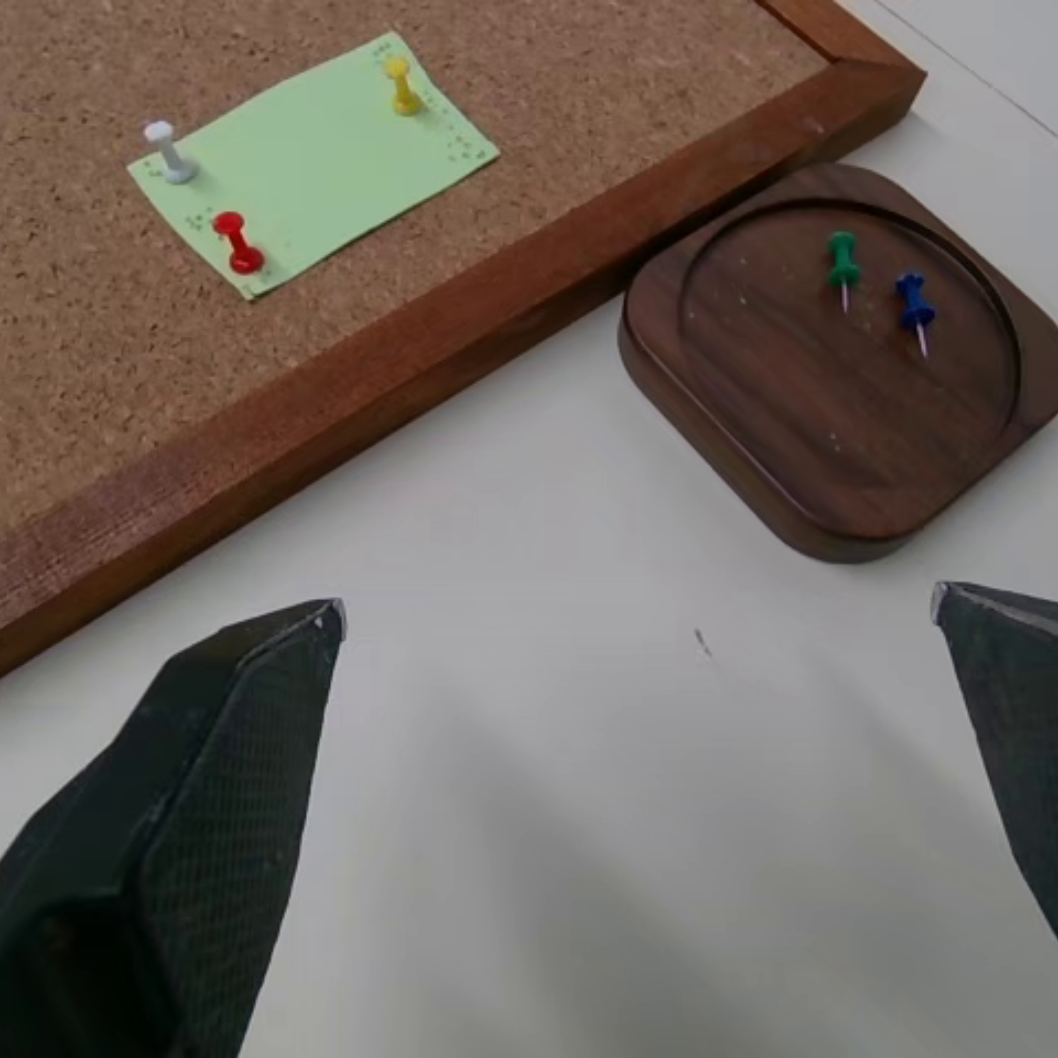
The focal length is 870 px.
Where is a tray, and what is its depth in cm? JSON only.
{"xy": [849, 353], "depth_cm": 20.2}
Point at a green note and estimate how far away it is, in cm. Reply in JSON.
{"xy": [314, 159], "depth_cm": 21.1}
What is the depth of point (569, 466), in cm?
19.7
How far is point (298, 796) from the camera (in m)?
0.090
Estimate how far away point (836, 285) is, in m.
0.209
